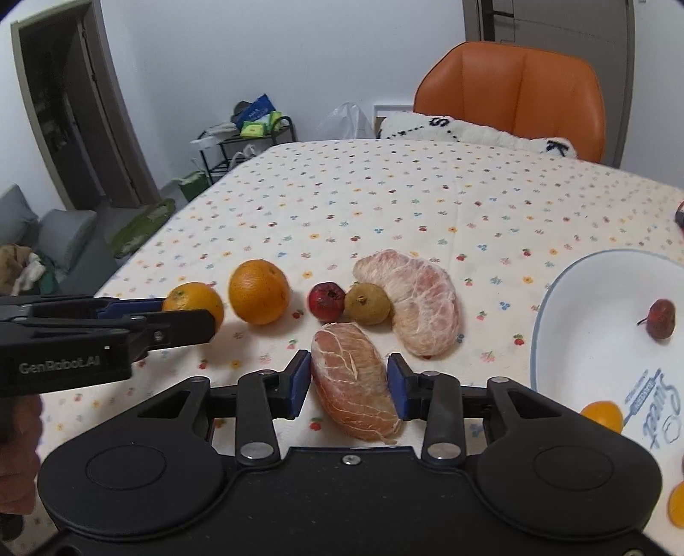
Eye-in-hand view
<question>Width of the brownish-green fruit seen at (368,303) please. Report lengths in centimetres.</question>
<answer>Around 2.8 centimetres.</answer>
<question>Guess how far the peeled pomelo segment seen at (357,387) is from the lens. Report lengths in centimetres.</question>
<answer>Around 12.2 centimetres.</answer>
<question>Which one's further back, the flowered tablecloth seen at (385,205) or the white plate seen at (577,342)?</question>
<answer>The flowered tablecloth.</answer>
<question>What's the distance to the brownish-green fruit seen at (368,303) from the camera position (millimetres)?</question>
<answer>Around 183 millimetres.</answer>
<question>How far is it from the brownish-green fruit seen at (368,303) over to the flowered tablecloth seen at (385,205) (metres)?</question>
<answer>Around 0.143 metres.</answer>
